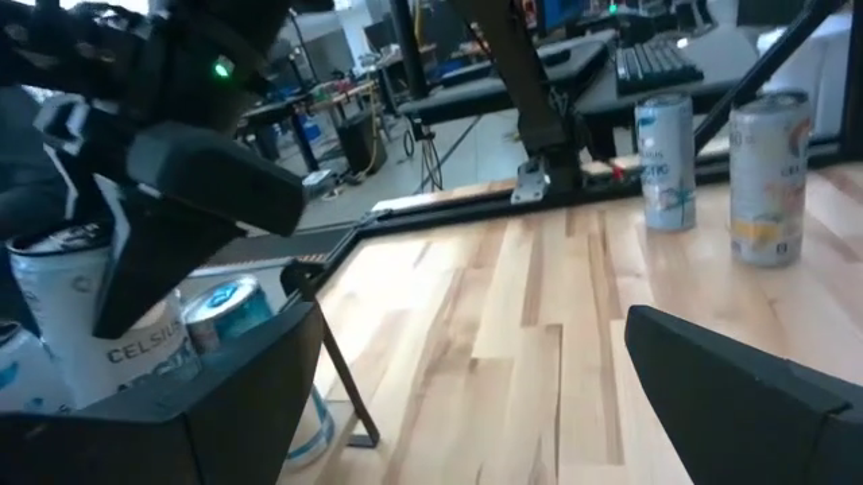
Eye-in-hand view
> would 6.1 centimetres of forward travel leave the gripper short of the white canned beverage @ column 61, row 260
yes
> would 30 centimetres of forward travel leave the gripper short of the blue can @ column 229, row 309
no
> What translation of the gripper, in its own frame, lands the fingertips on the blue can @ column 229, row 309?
13.5 centimetres left / 7.0 centimetres down / 13.8 centimetres forward
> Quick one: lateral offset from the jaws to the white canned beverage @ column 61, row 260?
17.3 centimetres left
